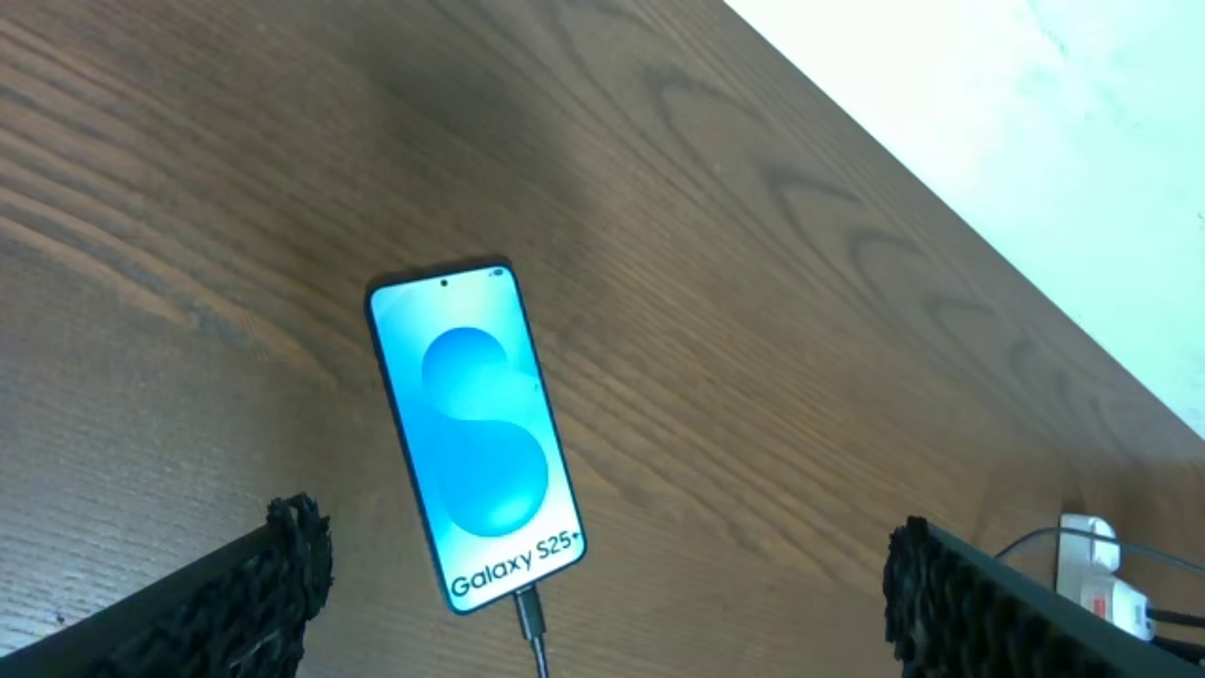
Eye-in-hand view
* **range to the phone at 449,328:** 11.5 in
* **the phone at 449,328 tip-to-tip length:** 6.3 in
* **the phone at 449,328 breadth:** 2.9 in
